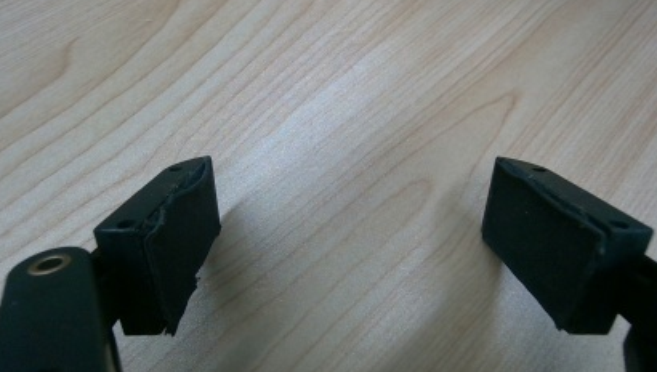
What depth does the camera see the spot at [226, 339] at?
(A) 9 cm
(B) 6 cm
(C) 4 cm
(D) 3 cm
A
How far is the spot at [556, 218] from where the picture was taken?
(A) 7 cm
(B) 4 cm
(C) 22 cm
(D) 13 cm
A
Any idea how far the spot at [556, 218] is from the spot at [334, 21]?
(A) 11 cm
(B) 6 cm
A
Does the camera see the spot at [398, 355] from a shorter distance than the spot at [633, 79]?
(A) No
(B) Yes
B
For the spot at [334, 21] and the spot at [213, 241], how much farther from the camera is the first?
(A) 5 cm
(B) 4 cm
B
